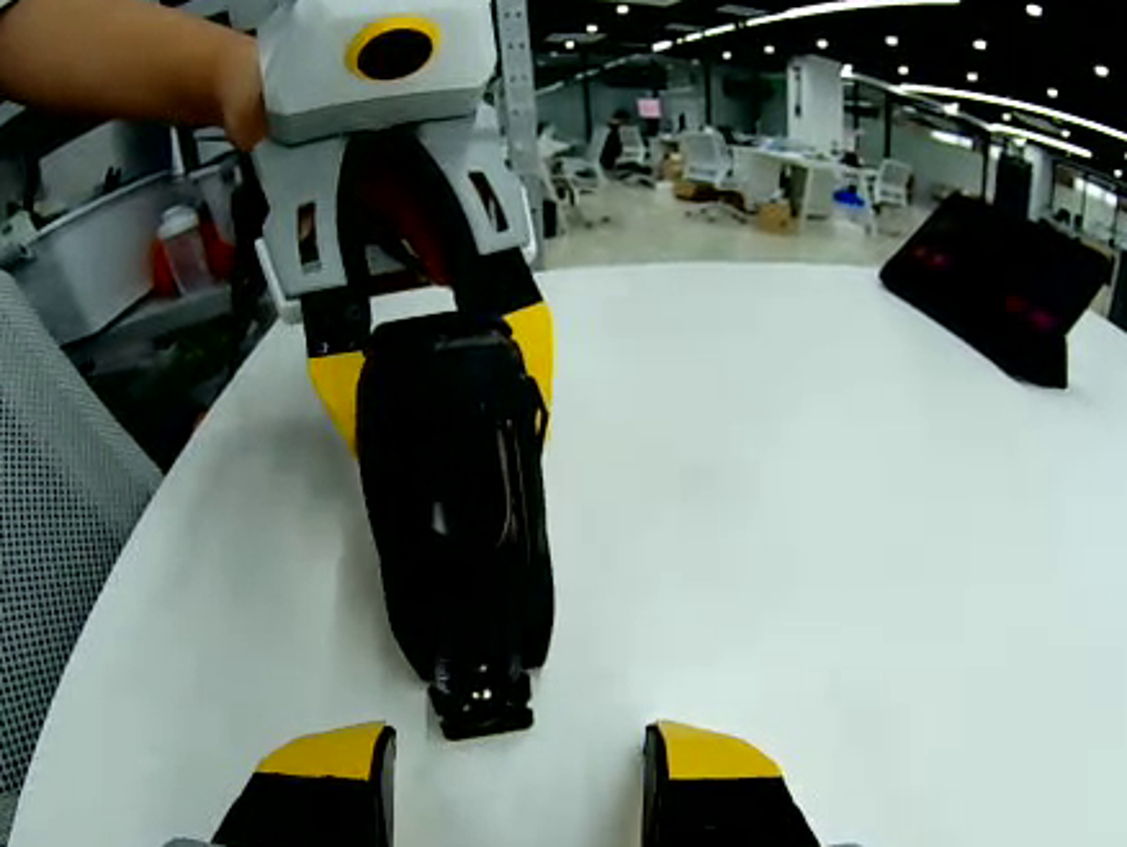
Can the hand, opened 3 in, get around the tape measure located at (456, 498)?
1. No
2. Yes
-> 2. Yes
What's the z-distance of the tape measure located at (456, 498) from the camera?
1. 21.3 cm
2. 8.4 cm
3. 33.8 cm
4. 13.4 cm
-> 4. 13.4 cm
